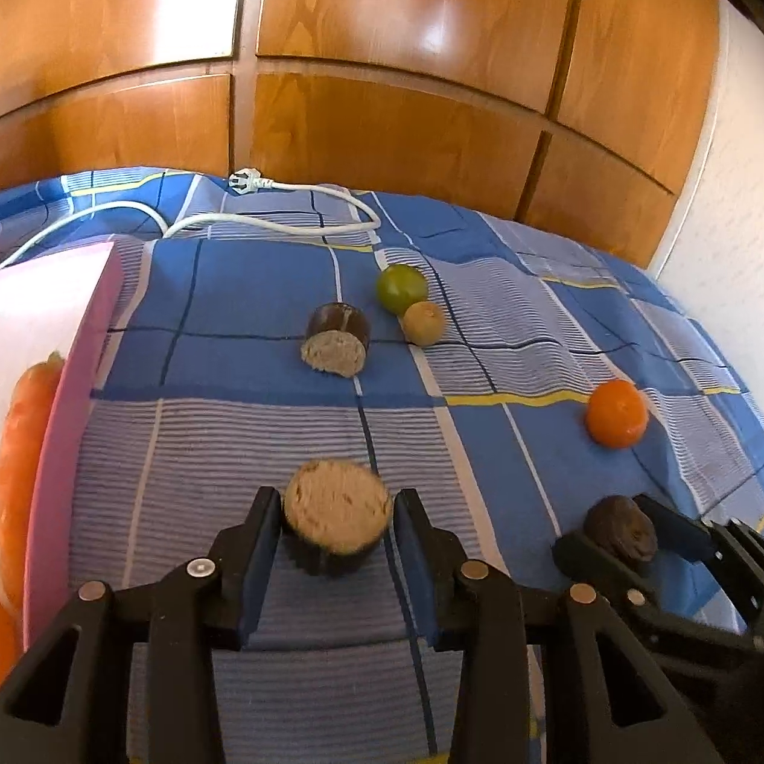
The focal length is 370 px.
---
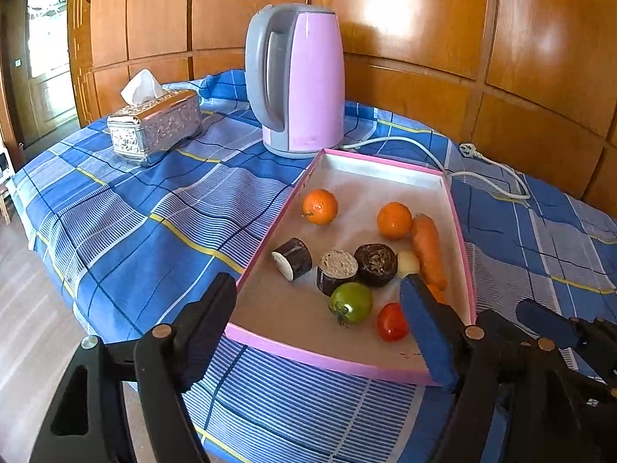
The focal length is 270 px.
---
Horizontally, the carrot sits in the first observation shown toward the left.
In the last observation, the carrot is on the right.
